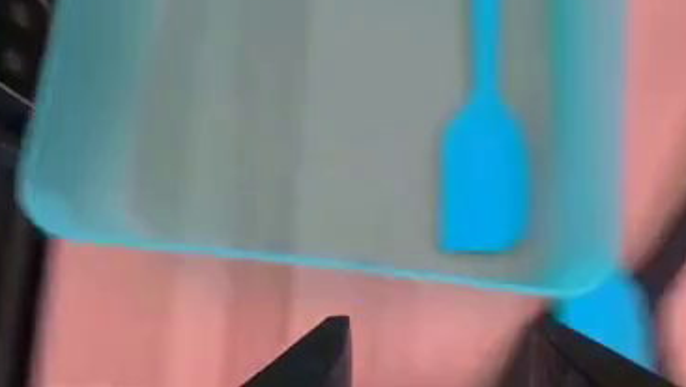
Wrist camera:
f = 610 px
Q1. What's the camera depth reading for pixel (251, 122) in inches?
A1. The camera depth at pixel (251, 122) is 10.3 inches.

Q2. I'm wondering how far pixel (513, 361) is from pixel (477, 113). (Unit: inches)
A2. The 3D distance between pixel (477, 113) and pixel (513, 361) comes to 4.2 inches.

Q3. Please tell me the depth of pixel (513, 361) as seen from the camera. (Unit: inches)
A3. The distance from the camera to pixel (513, 361) is 9.2 inches.

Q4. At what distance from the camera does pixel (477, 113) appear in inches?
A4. From the viewpoint of this photo, pixel (477, 113) is 10.4 inches away.

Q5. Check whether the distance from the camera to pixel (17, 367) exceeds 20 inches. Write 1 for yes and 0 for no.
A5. 0

